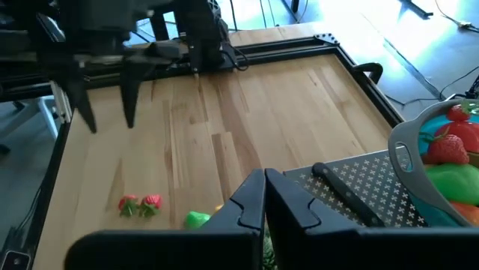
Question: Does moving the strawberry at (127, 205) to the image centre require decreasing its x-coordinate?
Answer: no

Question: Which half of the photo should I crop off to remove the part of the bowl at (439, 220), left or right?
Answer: right

